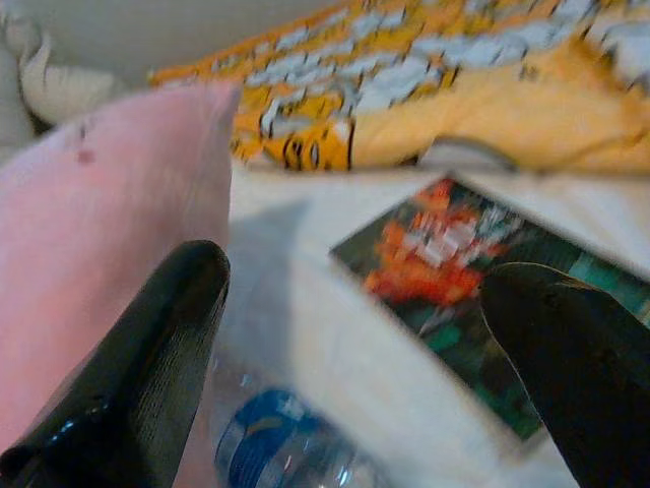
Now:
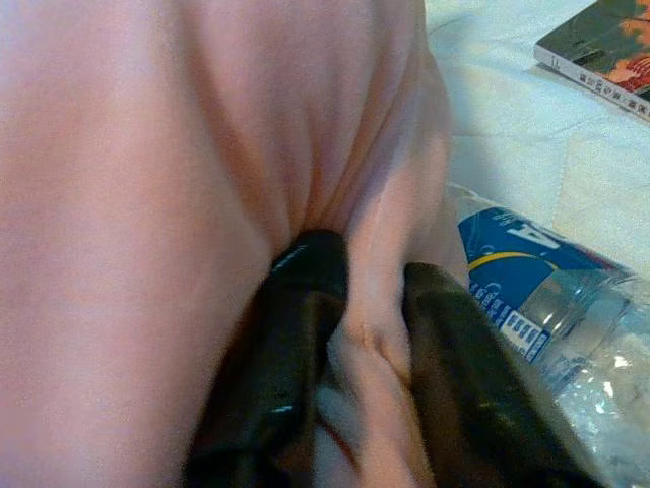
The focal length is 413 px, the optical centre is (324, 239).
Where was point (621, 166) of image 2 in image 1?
[365, 345]
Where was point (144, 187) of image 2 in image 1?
out of view
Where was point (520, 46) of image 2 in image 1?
[324, 246]
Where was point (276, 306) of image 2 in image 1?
out of view
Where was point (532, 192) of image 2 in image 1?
[314, 364]
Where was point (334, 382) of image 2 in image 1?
out of view
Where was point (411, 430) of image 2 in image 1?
out of view
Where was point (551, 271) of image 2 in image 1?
[298, 432]
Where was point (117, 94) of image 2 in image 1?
out of view
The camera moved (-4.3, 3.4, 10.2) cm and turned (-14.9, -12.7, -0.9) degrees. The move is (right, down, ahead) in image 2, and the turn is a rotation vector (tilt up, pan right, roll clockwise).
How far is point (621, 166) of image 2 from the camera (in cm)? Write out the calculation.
Match in image 1: (365, 345)
Lens distortion: small
With the camera's turn undone = (365, 345) rotated by (14.9, 12.7, 0.9) degrees = (458, 239)
Parallax in x = 458 - 621 = -163 px
Pixels from centre = 458 - 324 = 134 px
Depth = (focal length × move right - pixels from centre × move ahead) / parallax = (413 × (-4.3) - 134 × 10.2) / (-163) = (-1775.9 - 1366.8) / (-163) = -3142.7 / (-163) = 19.3 cm
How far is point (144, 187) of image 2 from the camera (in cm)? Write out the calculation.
Match in image 1: out of view, so can't triangulate
Estimated depth ≈ 5.6 cm
